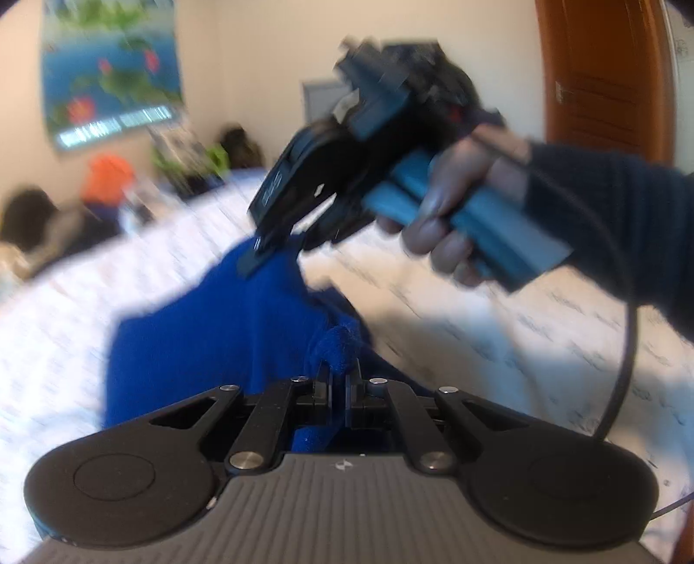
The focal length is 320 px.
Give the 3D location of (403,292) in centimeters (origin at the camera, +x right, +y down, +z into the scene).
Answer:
(5.9, 0.1, 31.0)

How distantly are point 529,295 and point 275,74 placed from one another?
8.958 feet

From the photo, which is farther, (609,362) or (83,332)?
(83,332)

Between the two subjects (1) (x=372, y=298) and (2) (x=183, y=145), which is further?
(2) (x=183, y=145)

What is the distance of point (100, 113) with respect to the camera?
1549mm

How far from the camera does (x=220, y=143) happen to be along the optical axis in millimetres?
2524

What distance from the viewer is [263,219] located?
0.657 feet

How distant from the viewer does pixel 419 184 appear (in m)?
0.192

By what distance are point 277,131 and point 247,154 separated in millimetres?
321

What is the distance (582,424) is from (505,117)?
2083 millimetres

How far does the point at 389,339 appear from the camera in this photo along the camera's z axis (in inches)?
10.00

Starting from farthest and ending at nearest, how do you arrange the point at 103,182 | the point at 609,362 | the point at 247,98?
1. the point at 247,98
2. the point at 103,182
3. the point at 609,362

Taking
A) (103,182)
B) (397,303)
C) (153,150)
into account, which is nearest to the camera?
(397,303)

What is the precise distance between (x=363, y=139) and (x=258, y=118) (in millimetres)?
2836

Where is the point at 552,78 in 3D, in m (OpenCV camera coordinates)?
(1.328, -1.337, 1.378)

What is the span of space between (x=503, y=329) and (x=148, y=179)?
94.5cm

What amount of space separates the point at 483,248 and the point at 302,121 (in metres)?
2.584

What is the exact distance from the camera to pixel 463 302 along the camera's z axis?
0.932 feet

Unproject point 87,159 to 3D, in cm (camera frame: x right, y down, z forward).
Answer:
(-176.4, -91.0, 158.7)

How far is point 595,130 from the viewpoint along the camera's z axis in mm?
1389

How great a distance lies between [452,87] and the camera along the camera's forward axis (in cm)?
143.9

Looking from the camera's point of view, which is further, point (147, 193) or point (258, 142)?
point (258, 142)

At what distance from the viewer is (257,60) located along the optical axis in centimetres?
218.8
